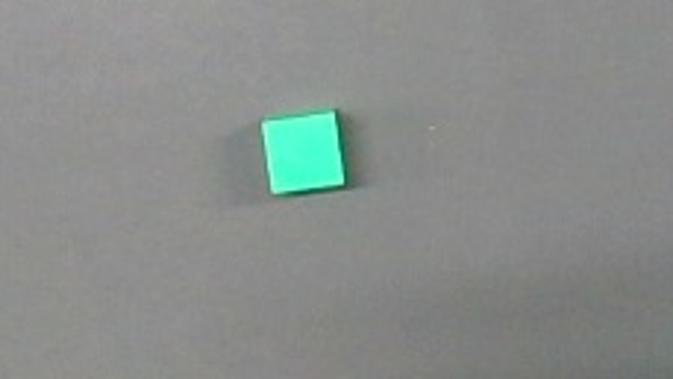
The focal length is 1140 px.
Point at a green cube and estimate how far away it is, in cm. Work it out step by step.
Location: (301, 142)
Edge pixels: (265, 158), (338, 148)
Size in the image = √((338 − 265)² + (158 − 148)²) = 74 px
Actual size ≈ 3.6 cm
Distance = focal length × actual size ÷ size in the image = 1140 × 3.6 ÷ 74 = 55.5 cm
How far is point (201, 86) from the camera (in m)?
0.58
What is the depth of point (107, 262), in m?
0.59
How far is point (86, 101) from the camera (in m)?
0.58
